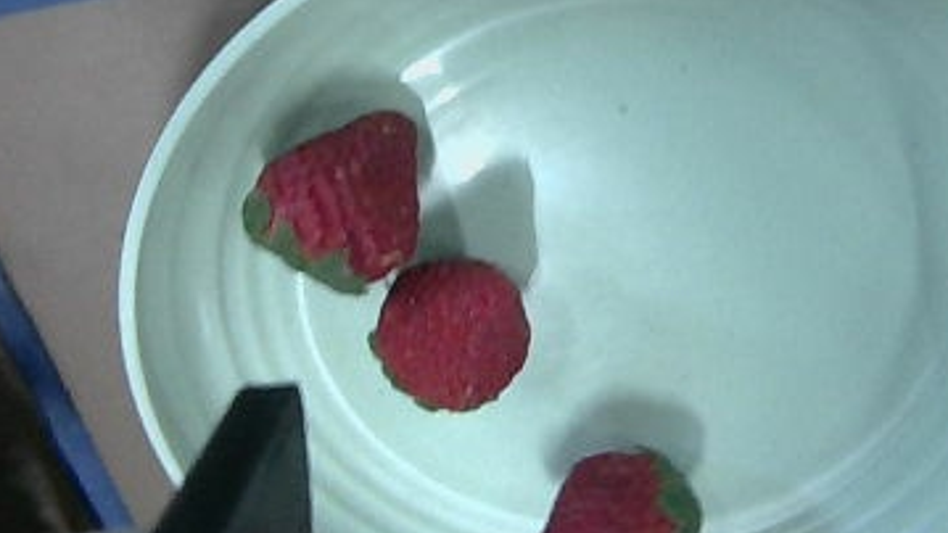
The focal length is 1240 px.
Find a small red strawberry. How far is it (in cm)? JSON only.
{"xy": [621, 531], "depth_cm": 26.5}
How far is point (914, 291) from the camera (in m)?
0.260
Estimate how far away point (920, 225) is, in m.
0.253
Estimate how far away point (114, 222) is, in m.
0.259
